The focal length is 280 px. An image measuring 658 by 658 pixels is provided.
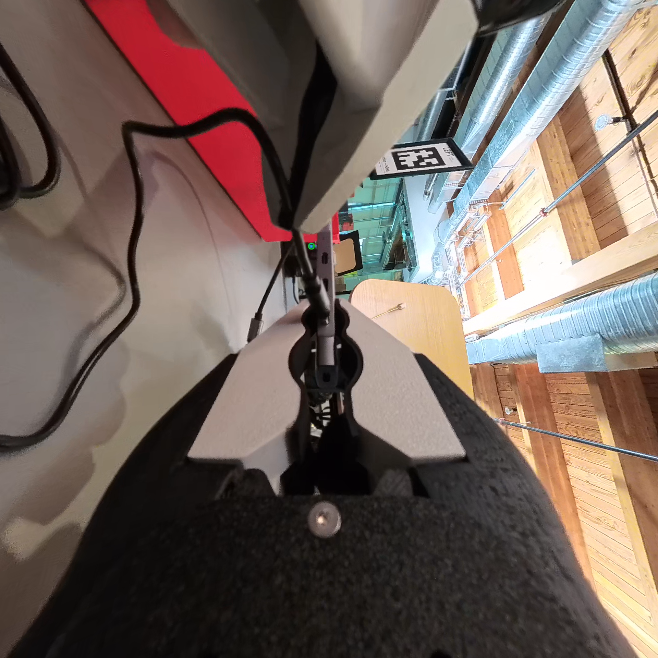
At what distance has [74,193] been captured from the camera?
0.105 meters

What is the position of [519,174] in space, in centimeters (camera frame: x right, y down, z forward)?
(266.7, -216.3, 386.7)

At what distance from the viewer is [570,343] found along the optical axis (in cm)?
222.4

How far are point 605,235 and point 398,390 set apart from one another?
3931 mm

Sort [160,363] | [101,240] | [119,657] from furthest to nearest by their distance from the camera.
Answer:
[160,363] > [101,240] > [119,657]

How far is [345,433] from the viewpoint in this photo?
8.3 cm

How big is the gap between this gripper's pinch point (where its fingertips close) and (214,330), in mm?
104

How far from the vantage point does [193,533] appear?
0.048m

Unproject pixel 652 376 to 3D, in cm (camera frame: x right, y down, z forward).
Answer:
(285.3, 41.8, 243.3)

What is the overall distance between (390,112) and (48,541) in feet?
0.500

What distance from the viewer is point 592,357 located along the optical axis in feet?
6.666

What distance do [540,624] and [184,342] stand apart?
17.7 cm

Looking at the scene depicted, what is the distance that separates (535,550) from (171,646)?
0.059 meters

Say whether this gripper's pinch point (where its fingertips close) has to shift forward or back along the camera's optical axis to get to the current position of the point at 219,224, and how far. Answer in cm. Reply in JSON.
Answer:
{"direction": "forward", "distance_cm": 8.8}

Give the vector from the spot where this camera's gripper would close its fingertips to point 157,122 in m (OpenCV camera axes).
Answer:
(-0.101, -0.107, 0.011)

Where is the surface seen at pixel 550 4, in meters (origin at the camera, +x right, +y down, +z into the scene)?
(0.093, -0.136, 0.116)

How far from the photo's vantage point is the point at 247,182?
242mm

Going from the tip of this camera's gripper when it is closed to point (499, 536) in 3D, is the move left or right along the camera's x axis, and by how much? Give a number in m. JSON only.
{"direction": "right", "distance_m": 0.032}

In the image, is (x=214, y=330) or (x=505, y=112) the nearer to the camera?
(x=214, y=330)

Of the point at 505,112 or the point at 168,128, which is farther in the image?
the point at 505,112

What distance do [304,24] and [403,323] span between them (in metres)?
0.397

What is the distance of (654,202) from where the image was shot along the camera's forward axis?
224.1cm

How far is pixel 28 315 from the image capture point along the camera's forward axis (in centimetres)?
8.5

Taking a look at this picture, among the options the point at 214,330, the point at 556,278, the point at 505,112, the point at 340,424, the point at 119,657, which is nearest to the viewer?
the point at 119,657

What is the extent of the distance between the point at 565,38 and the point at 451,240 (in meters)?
2.773

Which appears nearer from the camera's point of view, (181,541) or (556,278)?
(181,541)

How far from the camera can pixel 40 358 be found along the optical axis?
0.087m
